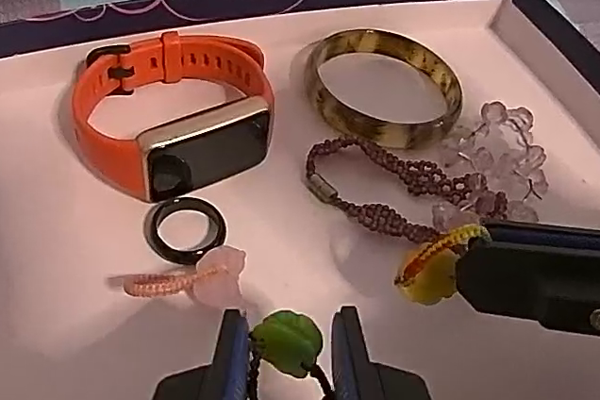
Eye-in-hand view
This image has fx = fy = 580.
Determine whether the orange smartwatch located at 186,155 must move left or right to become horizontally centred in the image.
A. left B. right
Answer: B
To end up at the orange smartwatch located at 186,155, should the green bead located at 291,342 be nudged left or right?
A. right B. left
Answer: B
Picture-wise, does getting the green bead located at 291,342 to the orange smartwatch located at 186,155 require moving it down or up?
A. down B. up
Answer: B
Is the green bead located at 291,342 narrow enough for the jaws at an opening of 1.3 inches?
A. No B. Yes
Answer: B
